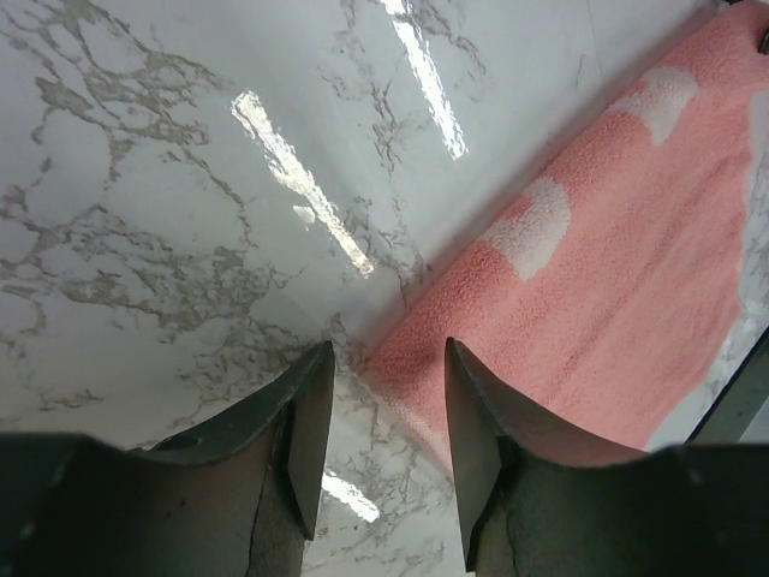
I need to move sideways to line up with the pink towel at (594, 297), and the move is 9.5 cm to the right.
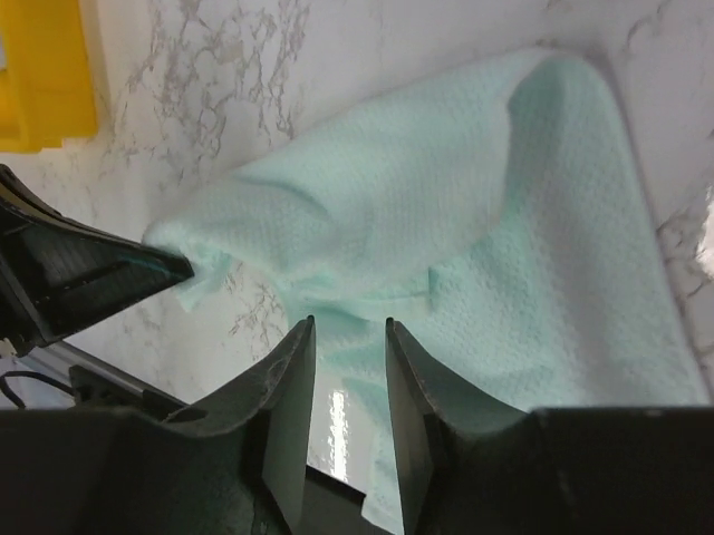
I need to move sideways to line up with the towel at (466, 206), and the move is 5.3 cm to the right.
